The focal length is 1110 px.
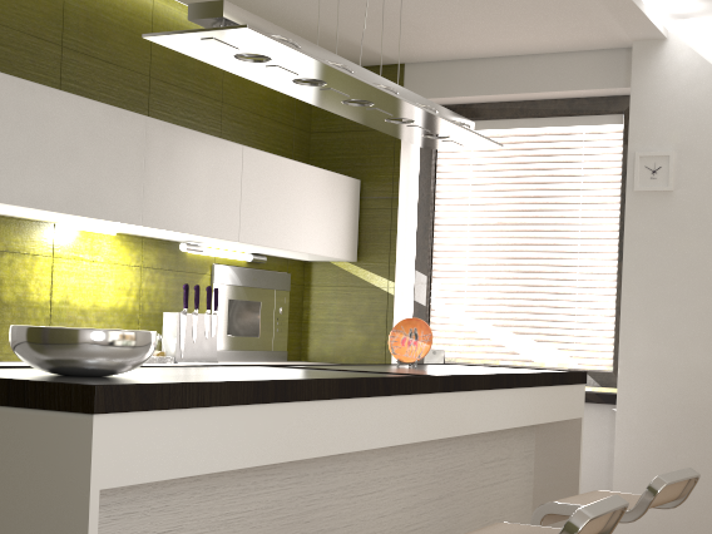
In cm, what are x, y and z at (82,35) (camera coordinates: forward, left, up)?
(464, 109, 92)

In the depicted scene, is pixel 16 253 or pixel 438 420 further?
pixel 16 253

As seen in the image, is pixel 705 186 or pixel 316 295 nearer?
pixel 705 186

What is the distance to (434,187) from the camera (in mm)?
5966

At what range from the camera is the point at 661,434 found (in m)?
4.95

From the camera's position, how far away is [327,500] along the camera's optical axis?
3196mm

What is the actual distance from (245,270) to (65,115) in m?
1.66

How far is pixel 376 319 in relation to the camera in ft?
19.2

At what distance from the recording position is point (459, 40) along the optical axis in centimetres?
536

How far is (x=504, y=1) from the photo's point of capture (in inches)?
185

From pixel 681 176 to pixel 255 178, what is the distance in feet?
6.35

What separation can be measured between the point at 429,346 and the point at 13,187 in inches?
62.3

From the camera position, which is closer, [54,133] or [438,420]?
[438,420]

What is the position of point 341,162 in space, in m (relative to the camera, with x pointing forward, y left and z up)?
(6.03, 0.07, 0.56)

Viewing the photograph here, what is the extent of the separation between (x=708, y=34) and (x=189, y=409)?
357cm

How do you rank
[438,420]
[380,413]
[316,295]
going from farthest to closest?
[316,295] → [438,420] → [380,413]

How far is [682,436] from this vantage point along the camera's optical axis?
4.90 meters

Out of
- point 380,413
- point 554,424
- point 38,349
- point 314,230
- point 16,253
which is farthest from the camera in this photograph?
point 314,230

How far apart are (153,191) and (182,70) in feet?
2.97

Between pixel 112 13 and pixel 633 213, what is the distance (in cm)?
245

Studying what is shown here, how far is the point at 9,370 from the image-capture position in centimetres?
263

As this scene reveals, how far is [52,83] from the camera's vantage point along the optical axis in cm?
450

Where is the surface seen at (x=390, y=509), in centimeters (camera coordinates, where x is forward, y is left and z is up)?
(353, -11, -78)
